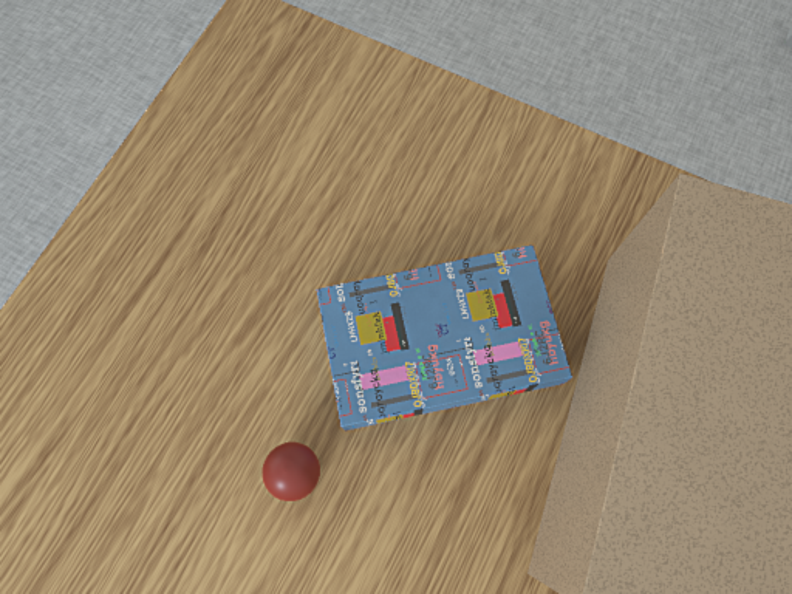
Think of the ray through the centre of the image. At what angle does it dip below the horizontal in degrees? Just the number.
72
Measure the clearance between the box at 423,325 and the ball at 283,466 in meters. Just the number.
0.028
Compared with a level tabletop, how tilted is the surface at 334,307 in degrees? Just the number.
0
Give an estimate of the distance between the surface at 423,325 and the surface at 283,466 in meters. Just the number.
0.147
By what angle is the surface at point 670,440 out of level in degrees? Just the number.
0
